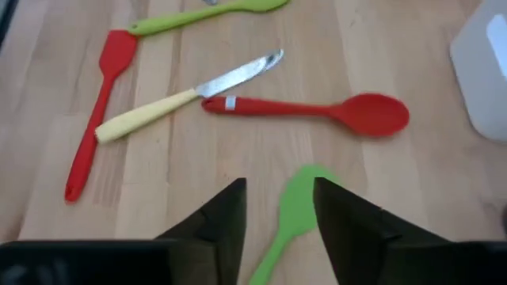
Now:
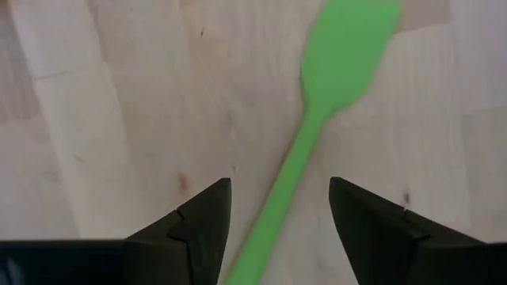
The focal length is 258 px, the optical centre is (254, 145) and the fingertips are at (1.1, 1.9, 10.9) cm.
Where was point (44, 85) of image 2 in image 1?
[128, 188]
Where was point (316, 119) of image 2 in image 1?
[283, 237]
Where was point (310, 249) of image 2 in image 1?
out of view
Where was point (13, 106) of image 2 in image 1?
[105, 197]
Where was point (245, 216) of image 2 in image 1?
out of view
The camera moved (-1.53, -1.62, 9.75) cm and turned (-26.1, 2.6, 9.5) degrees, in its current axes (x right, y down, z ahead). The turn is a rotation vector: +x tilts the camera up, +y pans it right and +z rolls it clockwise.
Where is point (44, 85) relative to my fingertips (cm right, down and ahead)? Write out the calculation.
In image 1: (128, 188)
Lens distortion: small
With the camera's turn undone = (128, 188) rotated by (26.1, -2.6, -9.5) degrees = (111, 91)
Shift in x = 111 - 44 = 67 px
Pixels from centre = 111 - 254 = -143 px
Depth = (focal length · move right - pixels from centre · move ahead) / shift = (258 · (-1.53) - (-143) · 9.75) / 67 = (-394.74 - (-1394.25)) / 67 = 999.51 / 67 = 14.9 cm
Right of the camera ≈ -12.3 cm
Down from the camera ≈ -3.5 cm
From the fingertips = (right, down, depth) - fingertips = (-12.3, -3.5, 14.9) - (1.1, 1.9, 10.9) = (-13.4, -5.4, 4.0) cm
Is that point where the fingertips would close? no
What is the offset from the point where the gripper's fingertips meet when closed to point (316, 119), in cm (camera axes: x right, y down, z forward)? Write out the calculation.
In image 1: (283, 237)
Lens distortion: small
With the camera's turn undone = (283, 237) rotated by (26.1, -2.6, -9.5) degrees = (274, 111)
Shift in x = 274 - 316 = -42 px
Pixels from centre = 274 - 254 = 20 px
Depth = (focal length · move right - pixels from centre · move ahead) / shift = (258 · (-1.53) - 20 · 9.75) / (-42) = (-394.74 - 195) / (-42) = -589.74 / (-42) = 14.0 cm
Right of the camera = (x - centre x) · depth / focal length = (316 - 254) · 14.0 / 258 = 3.4 cm
Down from the camera = (y - centre y) · depth / focal length = (119 - 145) · 14.0 / 258 = -1.4 cm
From the fingertips = (right, down, depth) - fingertips = (3.4, -1.4, 14.0) - (1.1, 1.9, 10.9) = (2.3, -3.3, 3.1) cm
Is that point where the fingertips would close? no
